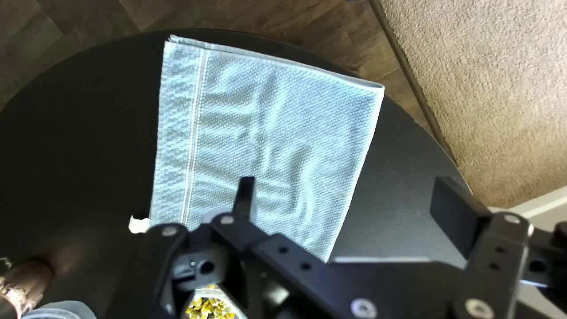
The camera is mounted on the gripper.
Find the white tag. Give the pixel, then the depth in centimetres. column 139, row 224, 61cm
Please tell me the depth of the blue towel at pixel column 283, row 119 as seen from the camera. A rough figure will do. 51cm
